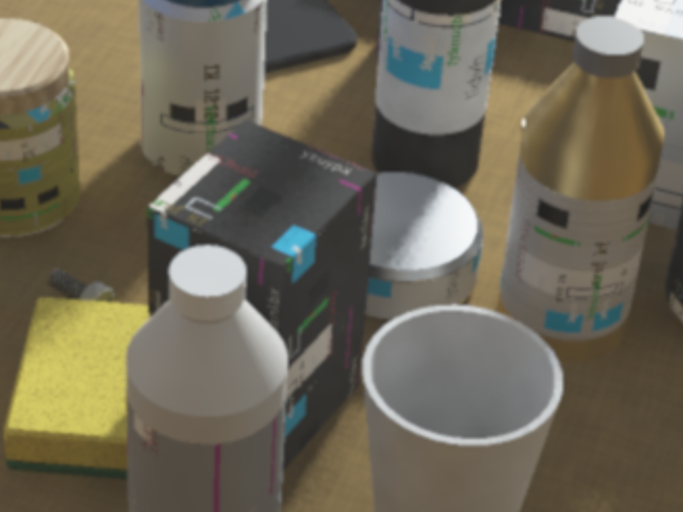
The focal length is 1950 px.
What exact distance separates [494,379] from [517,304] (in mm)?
115

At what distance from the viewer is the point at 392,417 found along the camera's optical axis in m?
0.788

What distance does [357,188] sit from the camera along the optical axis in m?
0.852

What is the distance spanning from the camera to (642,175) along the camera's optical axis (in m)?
0.902

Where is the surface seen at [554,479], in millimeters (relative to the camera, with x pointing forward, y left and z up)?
(909, -98, -103)

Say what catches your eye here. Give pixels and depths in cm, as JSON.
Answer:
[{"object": "jar", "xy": [198, 42], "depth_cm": 99.5}, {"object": "bottle", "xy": [584, 196], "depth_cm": 90.1}, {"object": "sponge", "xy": [73, 390], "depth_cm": 89.7}, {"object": "bolt", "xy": [80, 288], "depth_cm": 97.0}]

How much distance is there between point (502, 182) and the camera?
107.5 cm

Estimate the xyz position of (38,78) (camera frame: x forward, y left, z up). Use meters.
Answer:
(0.963, 0.151, 0.089)

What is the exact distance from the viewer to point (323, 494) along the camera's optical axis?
2.931 ft

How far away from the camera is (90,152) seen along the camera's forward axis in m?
1.075

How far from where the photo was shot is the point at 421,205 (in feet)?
3.283

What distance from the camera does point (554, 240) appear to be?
36.31 inches

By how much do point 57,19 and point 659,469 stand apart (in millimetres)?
475
